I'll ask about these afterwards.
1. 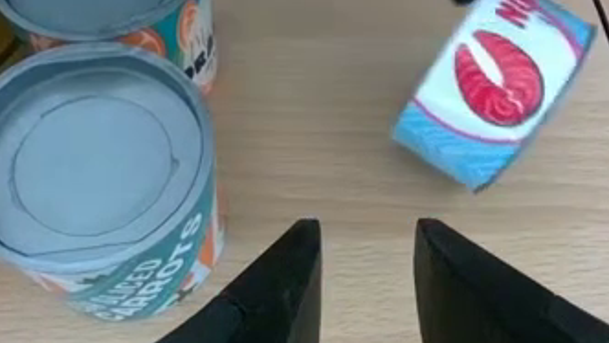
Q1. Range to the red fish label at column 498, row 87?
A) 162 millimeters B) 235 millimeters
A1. A

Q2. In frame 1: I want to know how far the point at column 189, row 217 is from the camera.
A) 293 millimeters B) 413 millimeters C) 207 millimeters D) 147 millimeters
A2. D

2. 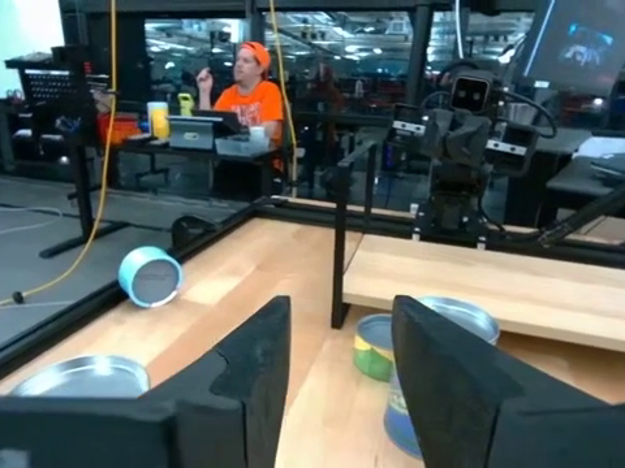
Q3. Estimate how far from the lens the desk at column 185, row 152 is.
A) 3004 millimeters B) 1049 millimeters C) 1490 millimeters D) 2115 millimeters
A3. D

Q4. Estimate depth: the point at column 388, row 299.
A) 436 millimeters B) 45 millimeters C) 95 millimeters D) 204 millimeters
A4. A

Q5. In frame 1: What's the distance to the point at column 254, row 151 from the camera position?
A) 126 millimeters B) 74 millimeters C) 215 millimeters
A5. C

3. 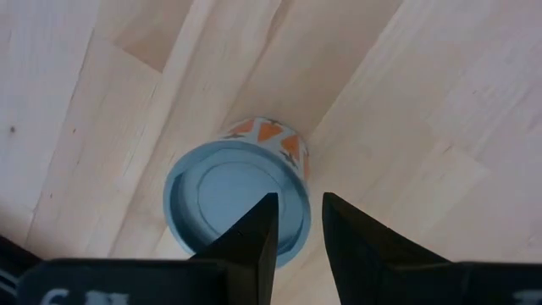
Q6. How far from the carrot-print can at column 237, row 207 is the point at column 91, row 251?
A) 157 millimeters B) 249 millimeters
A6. A

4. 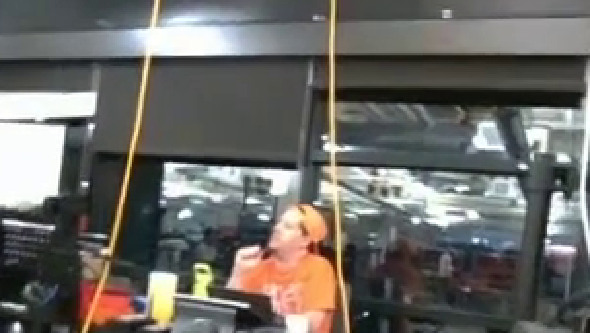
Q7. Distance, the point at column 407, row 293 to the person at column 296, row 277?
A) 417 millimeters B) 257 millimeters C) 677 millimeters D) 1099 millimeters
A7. D

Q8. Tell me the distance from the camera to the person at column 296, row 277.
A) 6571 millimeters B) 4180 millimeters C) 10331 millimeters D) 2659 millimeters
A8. D

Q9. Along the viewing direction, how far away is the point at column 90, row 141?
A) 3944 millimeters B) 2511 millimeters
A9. A

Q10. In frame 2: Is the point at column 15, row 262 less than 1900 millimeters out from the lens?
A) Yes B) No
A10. B

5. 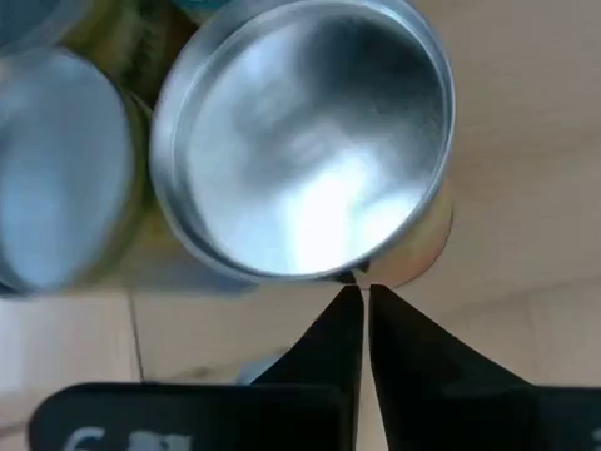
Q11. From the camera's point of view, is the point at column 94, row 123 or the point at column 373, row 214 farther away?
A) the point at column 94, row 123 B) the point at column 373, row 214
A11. A

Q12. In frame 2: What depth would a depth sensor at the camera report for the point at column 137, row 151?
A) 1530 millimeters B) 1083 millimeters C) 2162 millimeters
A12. C

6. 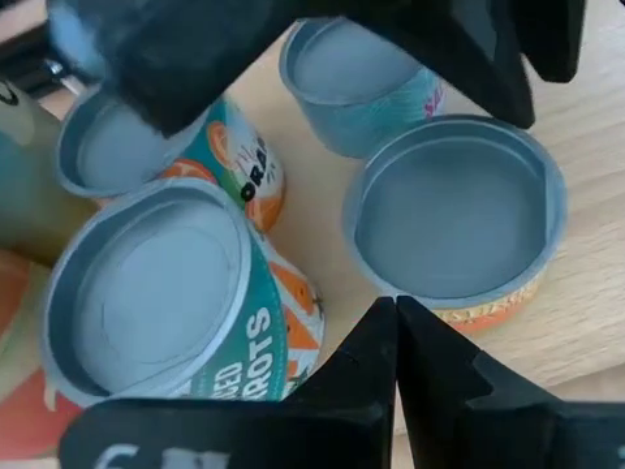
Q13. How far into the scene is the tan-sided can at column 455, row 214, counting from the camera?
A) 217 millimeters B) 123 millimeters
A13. B

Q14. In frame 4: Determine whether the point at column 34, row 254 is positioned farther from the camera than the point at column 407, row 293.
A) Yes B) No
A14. B

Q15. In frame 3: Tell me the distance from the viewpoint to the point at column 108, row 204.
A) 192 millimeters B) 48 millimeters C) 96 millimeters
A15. A

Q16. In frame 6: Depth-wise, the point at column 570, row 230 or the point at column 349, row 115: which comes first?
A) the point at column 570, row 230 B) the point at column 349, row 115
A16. A

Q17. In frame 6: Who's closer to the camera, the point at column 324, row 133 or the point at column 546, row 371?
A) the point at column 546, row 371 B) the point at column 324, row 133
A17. A

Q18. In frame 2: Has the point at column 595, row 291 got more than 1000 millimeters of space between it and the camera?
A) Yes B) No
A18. B

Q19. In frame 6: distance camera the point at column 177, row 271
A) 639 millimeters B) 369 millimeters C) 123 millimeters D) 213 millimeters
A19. C

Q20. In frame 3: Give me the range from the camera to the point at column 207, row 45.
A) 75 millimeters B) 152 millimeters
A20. B

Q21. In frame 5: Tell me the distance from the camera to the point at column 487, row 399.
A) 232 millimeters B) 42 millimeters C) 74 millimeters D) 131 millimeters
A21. B

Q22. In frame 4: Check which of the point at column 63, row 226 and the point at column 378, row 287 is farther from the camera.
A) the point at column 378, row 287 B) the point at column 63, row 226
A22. A

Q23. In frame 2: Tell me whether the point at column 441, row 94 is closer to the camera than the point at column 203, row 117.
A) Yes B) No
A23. A

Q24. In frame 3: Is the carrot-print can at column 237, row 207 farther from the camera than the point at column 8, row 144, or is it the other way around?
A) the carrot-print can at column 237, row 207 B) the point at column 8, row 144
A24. B

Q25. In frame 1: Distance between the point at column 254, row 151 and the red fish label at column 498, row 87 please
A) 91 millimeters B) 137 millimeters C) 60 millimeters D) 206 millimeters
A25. A

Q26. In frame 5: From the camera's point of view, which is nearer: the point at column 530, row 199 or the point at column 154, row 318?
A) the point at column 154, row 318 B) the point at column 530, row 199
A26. B

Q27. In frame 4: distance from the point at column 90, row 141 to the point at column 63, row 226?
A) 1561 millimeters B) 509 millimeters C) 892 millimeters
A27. A

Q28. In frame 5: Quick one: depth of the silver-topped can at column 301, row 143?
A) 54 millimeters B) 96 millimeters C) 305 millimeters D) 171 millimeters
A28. B

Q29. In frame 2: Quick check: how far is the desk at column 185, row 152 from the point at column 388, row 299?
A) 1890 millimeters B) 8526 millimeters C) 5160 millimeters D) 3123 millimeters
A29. A

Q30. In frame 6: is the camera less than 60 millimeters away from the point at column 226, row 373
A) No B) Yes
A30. A

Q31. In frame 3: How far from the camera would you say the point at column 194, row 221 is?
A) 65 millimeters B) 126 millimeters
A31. B

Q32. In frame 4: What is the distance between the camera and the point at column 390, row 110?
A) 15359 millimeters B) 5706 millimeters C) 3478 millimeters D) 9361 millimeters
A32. C

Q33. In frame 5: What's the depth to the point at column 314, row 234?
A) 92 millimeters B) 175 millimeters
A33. A

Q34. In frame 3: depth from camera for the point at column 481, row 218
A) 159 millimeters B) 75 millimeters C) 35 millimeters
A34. A

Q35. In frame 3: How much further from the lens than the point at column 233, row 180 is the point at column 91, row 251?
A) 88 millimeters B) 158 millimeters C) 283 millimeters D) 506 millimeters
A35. A

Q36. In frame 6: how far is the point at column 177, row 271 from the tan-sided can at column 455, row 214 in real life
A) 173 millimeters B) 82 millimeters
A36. B

